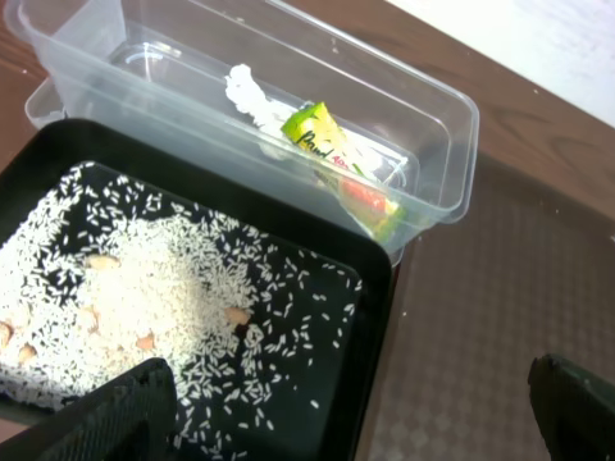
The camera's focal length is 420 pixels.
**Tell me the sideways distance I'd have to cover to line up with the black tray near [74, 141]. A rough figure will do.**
20 centimeters to the left

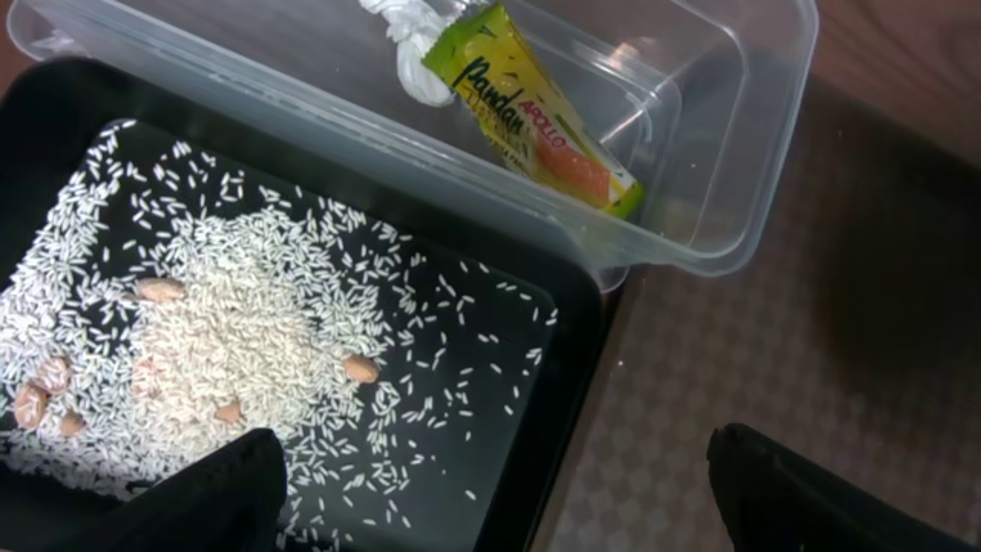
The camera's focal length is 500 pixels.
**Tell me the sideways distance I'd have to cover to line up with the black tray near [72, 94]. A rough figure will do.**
18 centimeters to the left

